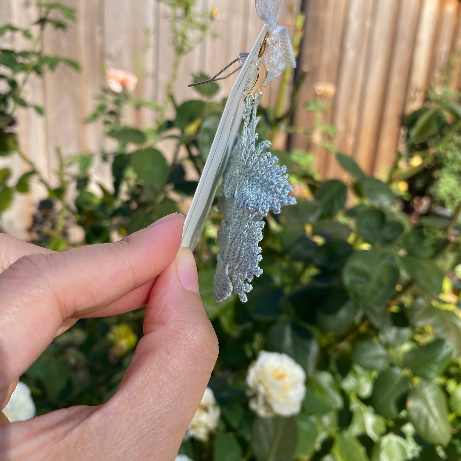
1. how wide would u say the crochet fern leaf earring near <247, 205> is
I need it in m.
About 0.021 m across.
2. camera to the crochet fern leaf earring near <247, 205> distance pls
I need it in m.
Estimated at 0.163 m.
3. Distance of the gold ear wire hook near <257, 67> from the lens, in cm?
Around 17.1 cm.
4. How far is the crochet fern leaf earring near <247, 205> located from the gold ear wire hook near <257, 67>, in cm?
Close to 4.1 cm.
